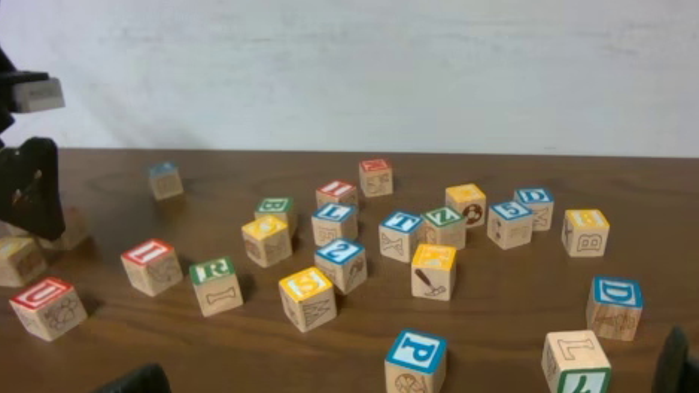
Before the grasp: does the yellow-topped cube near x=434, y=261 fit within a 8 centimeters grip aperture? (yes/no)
Yes.
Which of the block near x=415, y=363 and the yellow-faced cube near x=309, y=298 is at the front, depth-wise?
The block is nearer.
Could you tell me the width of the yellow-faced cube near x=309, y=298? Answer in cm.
Something like 4.0 centimeters.
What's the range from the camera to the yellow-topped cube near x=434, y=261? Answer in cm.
Around 36.8 centimeters.
